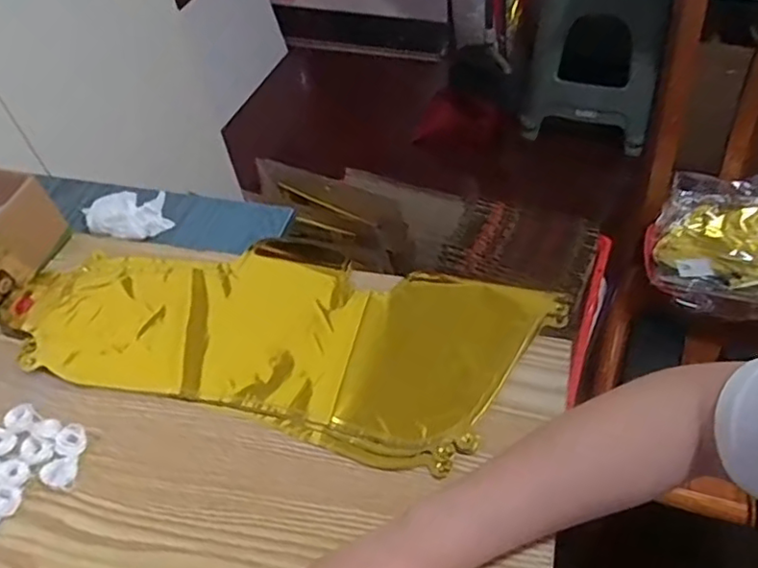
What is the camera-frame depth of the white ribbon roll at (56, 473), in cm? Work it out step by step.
Opposite edges: (38, 473), (77, 473)
Real size across the view: about 2.7 cm
Size in pixels = 77 - 38 = 39 px
Focal length: about 630 px
Depth = focal length * real size / size in pixels = 630 * 2.7 / 39 = 43.6 cm
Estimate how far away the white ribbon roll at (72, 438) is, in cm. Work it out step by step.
Opposite edges: (70, 423), (70, 457)
Real size across the view: about 2.4 cm
Size in pixels = 457 - 423 = 34 px
Depth = focal length * real size / size in pixels = 630 * 2.4 / 34 = 44.5 cm
